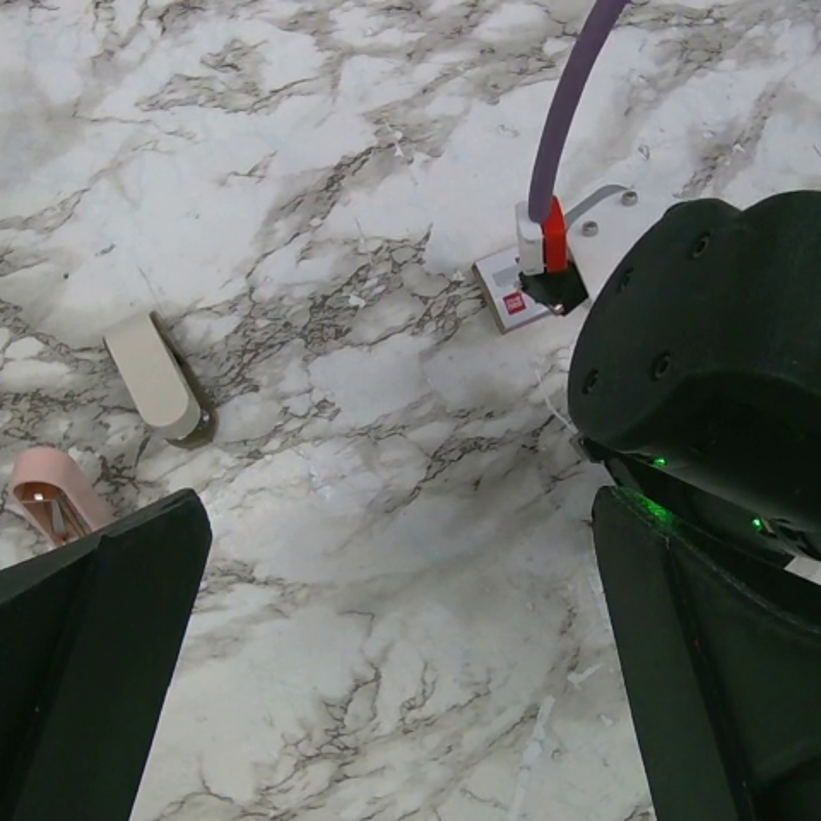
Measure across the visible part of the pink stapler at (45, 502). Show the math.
True size ≈ 2.7 cm
Edges: (26, 517), (82, 475)
Apparent size = √((82 − 26)² + (517 − 475)²) = 70 px
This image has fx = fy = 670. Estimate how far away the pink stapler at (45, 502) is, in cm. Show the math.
Depth = focal length × true size / apparent size = 670 × 2.7 / 70 = 25.8 cm
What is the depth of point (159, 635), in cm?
12.1
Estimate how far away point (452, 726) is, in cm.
32.9
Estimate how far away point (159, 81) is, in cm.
34.8
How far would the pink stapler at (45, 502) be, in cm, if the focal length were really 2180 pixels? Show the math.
Depth = focal length × true size / apparent size = 2180 × 2.7 / 70 = 84.1 cm
